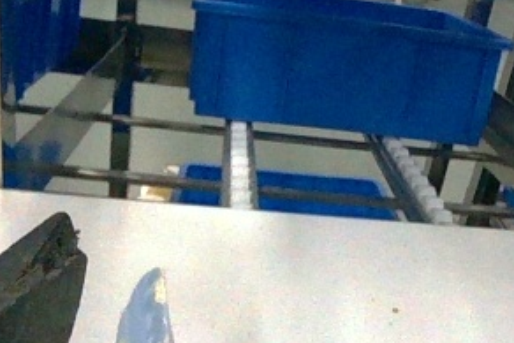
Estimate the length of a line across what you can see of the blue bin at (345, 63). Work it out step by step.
Physical span ≈ 44.6 cm
Edges: (194, 47), (493, 80)
Span in the image = √((493 - 194)² + (80 - 47)²) = 301 px
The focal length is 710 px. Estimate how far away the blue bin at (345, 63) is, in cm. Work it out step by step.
Distance = focal length · physical span / span in the image = 710 · 44.6 / 301 = 105.2 cm
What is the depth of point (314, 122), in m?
1.058
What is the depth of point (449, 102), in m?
1.070
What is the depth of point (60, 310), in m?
0.095
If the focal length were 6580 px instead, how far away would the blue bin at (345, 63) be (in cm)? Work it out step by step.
Distance = focal length · physical span / span in the image = 6580 · 44.6 / 301 = 975.0 cm
